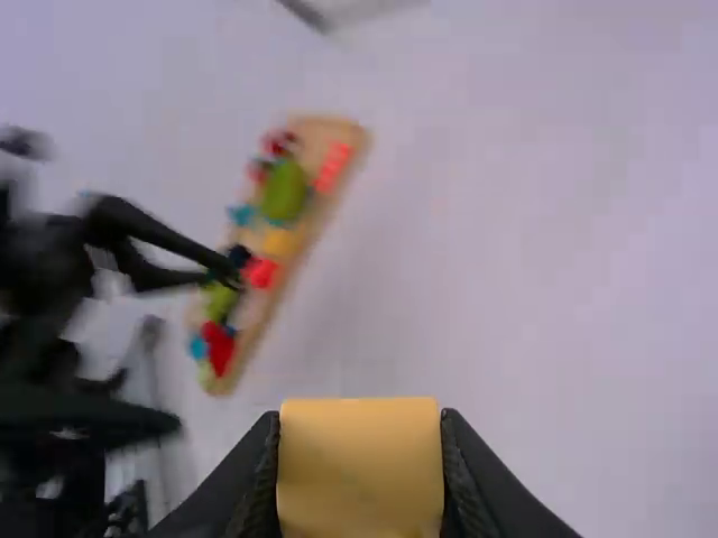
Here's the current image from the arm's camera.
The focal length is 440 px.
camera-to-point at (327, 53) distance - 62.6 cm.
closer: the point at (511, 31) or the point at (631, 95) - The point at (631, 95).
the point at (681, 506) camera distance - 17.3 cm.
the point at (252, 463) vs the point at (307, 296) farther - The point at (307, 296).
